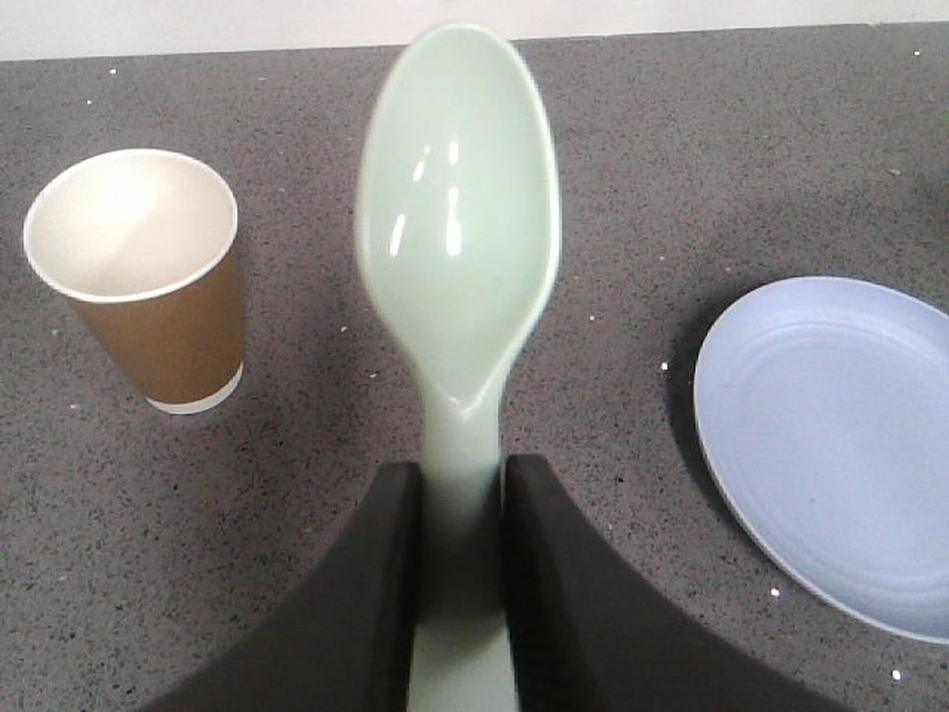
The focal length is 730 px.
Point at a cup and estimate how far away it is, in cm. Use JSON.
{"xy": [140, 273], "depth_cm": 37.4}
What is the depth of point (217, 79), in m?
0.572
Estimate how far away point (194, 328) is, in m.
0.340
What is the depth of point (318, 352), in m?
0.445
